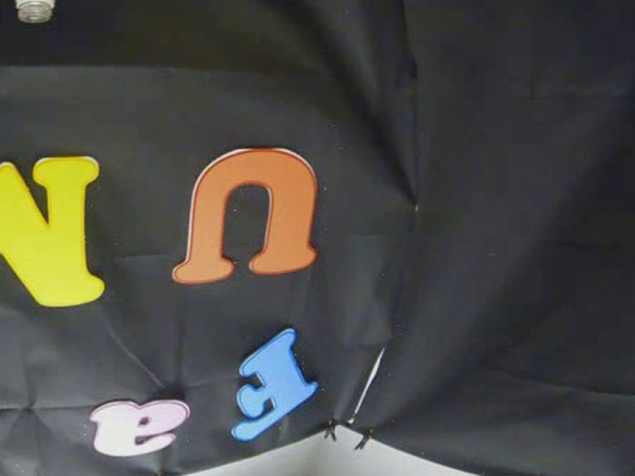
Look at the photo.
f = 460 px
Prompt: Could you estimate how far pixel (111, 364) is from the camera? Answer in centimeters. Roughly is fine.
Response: 80 centimetres.

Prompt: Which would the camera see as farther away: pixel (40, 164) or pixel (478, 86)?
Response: Pixel (478, 86).

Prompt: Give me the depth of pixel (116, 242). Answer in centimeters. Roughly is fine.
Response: 70 centimetres.

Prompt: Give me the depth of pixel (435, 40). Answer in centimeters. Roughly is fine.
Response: 82 centimetres.

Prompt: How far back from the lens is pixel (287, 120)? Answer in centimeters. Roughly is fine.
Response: 78 centimetres.

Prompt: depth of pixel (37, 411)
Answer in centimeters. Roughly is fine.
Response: 74 centimetres.

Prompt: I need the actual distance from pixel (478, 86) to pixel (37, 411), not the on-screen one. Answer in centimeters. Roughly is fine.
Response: 113 centimetres.

